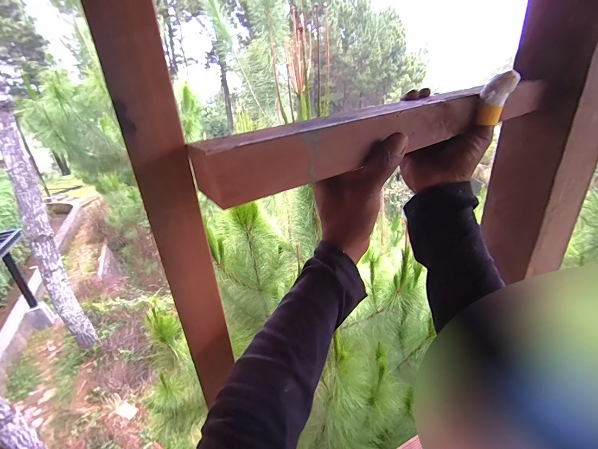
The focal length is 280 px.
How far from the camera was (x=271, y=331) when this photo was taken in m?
0.280

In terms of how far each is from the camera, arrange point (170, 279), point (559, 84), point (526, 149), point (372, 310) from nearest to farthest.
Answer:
point (170, 279)
point (559, 84)
point (526, 149)
point (372, 310)

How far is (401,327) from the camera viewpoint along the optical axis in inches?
67.54

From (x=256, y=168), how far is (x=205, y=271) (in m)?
0.130

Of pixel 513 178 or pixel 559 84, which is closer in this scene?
pixel 559 84

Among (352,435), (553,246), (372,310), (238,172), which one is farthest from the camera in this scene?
(372,310)

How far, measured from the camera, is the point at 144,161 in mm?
222

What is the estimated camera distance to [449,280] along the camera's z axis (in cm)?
37.5

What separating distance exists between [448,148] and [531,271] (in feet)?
1.253

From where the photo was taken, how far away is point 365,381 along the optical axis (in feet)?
4.251

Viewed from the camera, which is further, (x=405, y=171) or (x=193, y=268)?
(x=405, y=171)

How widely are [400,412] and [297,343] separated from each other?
1402 millimetres

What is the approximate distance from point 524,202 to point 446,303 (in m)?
0.268

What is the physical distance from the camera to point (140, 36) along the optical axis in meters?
0.197

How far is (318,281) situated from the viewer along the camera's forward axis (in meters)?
0.280

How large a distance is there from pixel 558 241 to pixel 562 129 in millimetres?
217

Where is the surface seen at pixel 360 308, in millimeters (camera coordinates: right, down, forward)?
(410, 558, 1882)

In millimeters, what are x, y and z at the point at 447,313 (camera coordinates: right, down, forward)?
(198, 118, 378)

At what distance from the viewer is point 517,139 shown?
1.464ft

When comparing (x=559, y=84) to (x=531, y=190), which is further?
(x=531, y=190)

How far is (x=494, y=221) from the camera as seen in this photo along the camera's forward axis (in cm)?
54.1

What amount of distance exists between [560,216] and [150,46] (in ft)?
2.040

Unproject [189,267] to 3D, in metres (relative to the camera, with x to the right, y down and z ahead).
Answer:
(-0.105, 0.041, 0.272)
